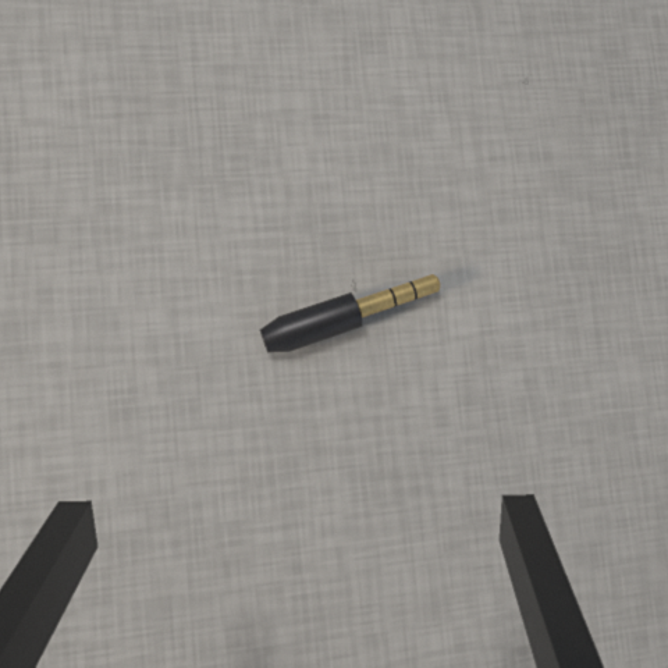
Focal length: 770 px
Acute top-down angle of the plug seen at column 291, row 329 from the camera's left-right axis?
20°
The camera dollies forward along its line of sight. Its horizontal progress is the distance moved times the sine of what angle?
10°
